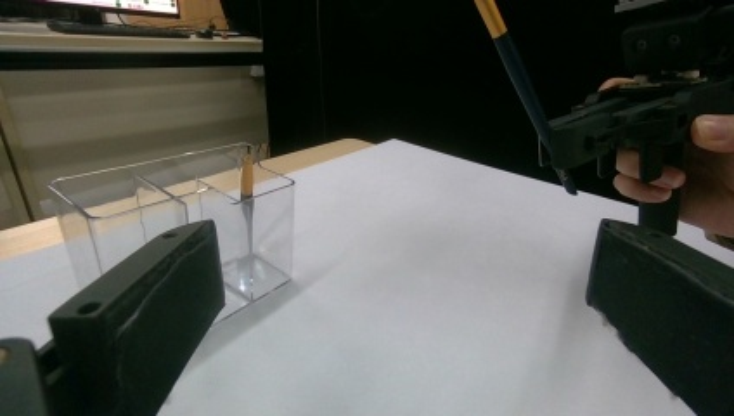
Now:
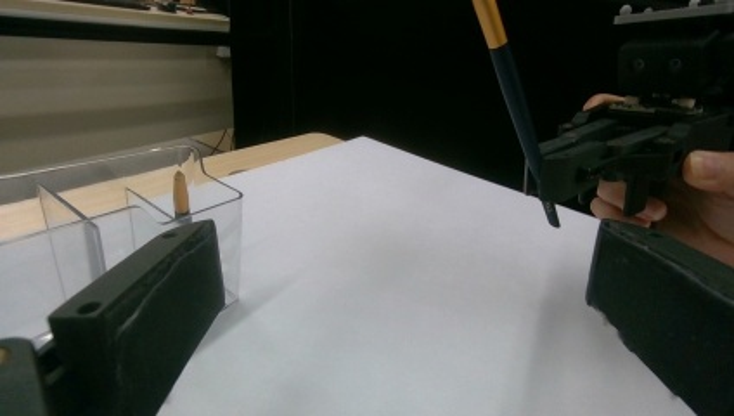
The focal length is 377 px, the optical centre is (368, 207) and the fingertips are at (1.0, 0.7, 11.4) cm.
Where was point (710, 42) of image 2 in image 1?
[705, 16]
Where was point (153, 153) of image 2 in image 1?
[218, 149]
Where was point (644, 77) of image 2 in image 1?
[648, 55]
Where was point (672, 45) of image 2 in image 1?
[669, 24]
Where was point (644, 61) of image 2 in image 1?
[646, 41]
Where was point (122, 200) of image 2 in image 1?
[193, 189]
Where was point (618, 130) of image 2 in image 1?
[627, 106]
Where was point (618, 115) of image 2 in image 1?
[628, 93]
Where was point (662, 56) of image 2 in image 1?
[661, 34]
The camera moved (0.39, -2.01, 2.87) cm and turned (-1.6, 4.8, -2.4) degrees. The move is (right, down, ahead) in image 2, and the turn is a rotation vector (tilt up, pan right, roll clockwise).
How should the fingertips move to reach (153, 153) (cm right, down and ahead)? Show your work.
Match in image 1: (218, 149)
Lens distortion: small
With the camera's turn undone = (218, 149) rotated by (1.6, -4.8, 2.4) degrees = (182, 129)
Shift in x = 182 − 153 = 29 px
Pixels from centre = 182 − 368 = -186 px
Depth = (focal length × move right − pixels from centre × move ahead) ÷ shift = (377 × 0.39 − (-186) × 2.87) ÷ 29 = (147.03 − (-533.82)) ÷ 29 = 680.85 ÷ 29 = 23.5 cm
Right of the camera = (x − centre x) × depth ÷ focal length = (153 − 368) × 23.5 ÷ 377 = -13.4 cm
Down from the camera = (y − centre y) × depth ÷ focal length = (153 − 207) × 23.5 ÷ 377 = -3.4 cm
From the fingertips = (right, down, depth) − fingertips = (-13.4, -3.4, 23.5) − (1.0, 0.7, 11.4) = (-14.4, -4.1, 12.1) cm
Between the fingers? no
